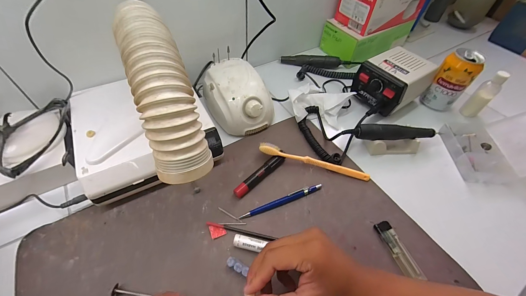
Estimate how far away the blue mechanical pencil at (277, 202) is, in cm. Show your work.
Opposite edges: (239, 218), (322, 185)
Actual size across the view: about 13.5 cm
Apparent size = sqrt((322 - 239)^2 + (218 - 185)^2) = 89 px
Focal length: about 240 px
Depth = focal length * actual size / apparent size = 240 * 13.5 / 89 = 36.4 cm
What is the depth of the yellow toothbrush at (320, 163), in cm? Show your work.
Opposite edges: (259, 146), (369, 179)
Actual size across the view: about 19.3 cm
Apparent size = sqrt((369 - 259)^2 + (179 - 146)^2) = 115 px
Depth = focal length * actual size / apparent size = 240 * 19.3 / 115 = 40.3 cm
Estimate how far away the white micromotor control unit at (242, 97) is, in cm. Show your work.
Opposite edges: (218, 62), (254, 133)
Actual size across the view: about 15.0 cm
Apparent size = sqrt((254 - 218)^2 + (133 - 62)^2) = 80 px
Depth = focal length * actual size / apparent size = 240 * 15.0 / 80 = 45.0 cm
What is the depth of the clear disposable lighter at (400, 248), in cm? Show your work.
Opposite edges: (380, 222), (418, 279)
Actual size across the view: about 9.3 cm
Apparent size = sqrt((418 - 380)^2 + (279 - 222)^2) = 69 px
Depth = focal length * actual size / apparent size = 240 * 9.3 / 69 = 32.3 cm
